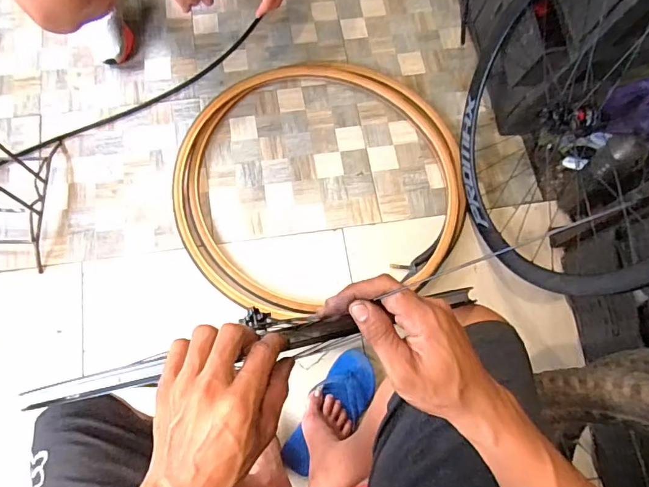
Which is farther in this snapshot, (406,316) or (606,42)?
(606,42)

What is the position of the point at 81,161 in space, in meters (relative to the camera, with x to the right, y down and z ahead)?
(-0.578, -0.195, 1.077)

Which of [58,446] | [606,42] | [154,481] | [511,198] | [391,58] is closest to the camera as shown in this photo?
[154,481]

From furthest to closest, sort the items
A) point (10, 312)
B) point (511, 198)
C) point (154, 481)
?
point (511, 198) > point (10, 312) > point (154, 481)

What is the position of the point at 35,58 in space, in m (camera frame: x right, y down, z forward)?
(-0.743, -0.475, 1.159)

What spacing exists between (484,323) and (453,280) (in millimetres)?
513

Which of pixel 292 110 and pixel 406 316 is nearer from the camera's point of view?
pixel 406 316

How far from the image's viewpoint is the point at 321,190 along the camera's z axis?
44.21 inches

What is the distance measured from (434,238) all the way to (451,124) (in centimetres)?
29.7

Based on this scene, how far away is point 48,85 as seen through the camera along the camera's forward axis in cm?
114.0

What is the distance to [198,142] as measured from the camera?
1115 millimetres

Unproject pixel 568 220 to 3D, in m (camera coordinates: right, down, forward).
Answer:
(0.581, -0.055, 1.153)

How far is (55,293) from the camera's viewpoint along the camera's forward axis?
3.257 feet

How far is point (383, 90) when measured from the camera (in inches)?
47.74

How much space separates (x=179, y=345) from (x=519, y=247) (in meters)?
0.839

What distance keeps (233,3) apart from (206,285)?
0.779 m

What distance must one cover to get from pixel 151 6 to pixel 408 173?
32.74 inches

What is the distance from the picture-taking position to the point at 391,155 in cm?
116.4

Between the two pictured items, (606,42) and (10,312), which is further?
(10,312)

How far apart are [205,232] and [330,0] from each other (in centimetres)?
74.3

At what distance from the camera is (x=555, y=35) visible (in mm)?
973

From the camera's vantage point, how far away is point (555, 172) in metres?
1.199

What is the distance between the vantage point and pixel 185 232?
104.5cm
